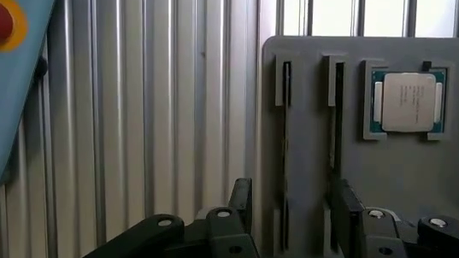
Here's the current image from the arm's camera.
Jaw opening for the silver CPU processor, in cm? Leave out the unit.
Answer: 4.8
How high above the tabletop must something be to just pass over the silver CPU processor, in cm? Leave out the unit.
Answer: 2.2
